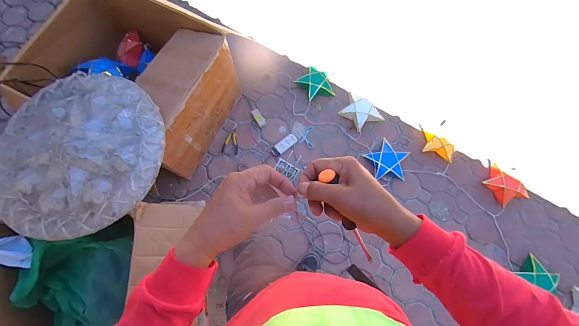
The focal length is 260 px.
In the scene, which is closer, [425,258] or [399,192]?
[425,258]

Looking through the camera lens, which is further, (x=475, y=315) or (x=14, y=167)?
(x=14, y=167)

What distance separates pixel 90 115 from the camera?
3.341ft

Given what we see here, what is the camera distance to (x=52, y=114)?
103.2 cm

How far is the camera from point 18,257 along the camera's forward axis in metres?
0.988

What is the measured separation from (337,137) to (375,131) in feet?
0.748

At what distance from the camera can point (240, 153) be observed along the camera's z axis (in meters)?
1.527

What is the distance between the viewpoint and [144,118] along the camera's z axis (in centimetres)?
100.8

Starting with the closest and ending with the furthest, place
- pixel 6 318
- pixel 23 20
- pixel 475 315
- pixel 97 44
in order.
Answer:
pixel 475 315, pixel 6 318, pixel 97 44, pixel 23 20

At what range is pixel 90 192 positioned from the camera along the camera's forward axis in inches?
35.84

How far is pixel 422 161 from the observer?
5.022 ft

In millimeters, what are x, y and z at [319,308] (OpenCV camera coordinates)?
(33, 162, 290)

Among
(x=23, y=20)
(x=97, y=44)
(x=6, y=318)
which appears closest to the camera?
(x=6, y=318)

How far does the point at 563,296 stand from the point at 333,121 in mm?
1528

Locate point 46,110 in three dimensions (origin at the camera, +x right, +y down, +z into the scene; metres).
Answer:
(-0.961, -0.208, 1.050)

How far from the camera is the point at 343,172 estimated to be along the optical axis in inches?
12.38

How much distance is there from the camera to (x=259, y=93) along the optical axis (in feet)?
5.407

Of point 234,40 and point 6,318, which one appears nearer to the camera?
point 6,318

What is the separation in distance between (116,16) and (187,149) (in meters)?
0.843

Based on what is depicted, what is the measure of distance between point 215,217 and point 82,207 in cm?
90.3

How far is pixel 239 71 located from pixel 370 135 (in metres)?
0.898

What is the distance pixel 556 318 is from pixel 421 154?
1407mm

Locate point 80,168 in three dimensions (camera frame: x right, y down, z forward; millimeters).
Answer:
(-739, 18, 934)
